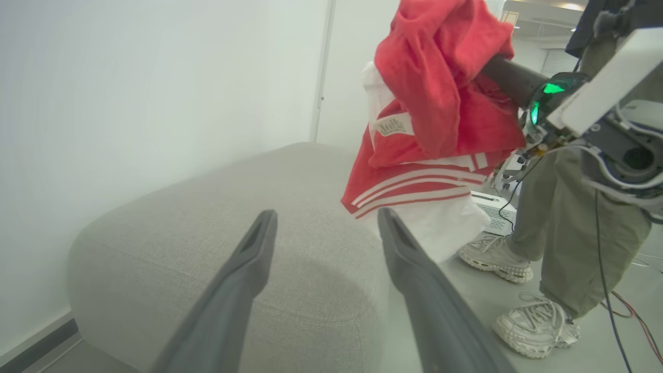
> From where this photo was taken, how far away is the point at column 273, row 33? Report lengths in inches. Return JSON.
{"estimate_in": 35.6}
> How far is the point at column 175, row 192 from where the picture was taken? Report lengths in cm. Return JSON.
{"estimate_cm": 54.5}
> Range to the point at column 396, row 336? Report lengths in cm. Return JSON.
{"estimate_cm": 62.2}
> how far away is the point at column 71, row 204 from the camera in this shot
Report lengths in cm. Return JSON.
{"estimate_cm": 49.9}
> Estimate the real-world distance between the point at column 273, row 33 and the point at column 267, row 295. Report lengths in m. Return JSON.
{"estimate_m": 0.939}
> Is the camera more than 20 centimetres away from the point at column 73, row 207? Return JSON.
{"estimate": true}
